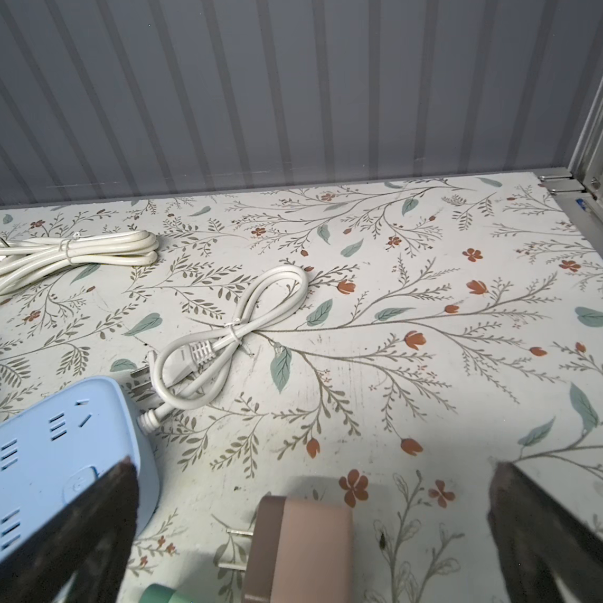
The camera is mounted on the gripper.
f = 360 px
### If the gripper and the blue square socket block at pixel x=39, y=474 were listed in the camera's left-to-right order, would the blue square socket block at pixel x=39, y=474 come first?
yes

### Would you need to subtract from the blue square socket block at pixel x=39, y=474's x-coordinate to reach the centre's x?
no

